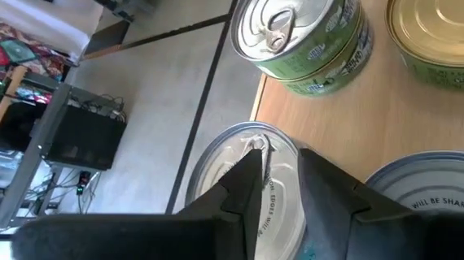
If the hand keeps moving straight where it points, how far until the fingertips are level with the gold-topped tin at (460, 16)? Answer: Approx. 1.7 in
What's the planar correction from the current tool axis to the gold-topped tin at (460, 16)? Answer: 3.6 in to the right and 2.3 in up
